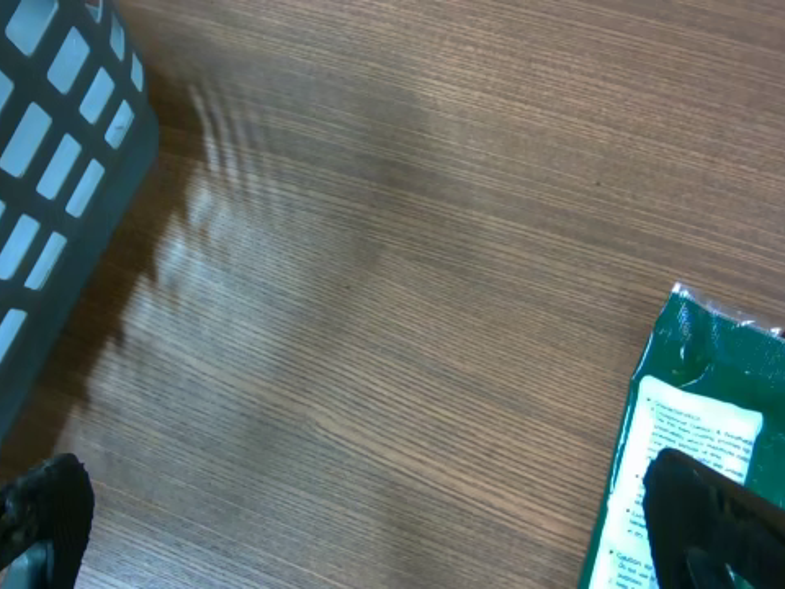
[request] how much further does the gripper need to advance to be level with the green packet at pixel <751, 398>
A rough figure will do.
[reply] 5 inches
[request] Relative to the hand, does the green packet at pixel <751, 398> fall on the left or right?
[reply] right
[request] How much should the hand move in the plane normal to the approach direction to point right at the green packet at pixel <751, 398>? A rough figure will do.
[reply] 7 inches to the right / 3 inches down
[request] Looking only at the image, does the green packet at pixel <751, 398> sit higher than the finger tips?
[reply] yes
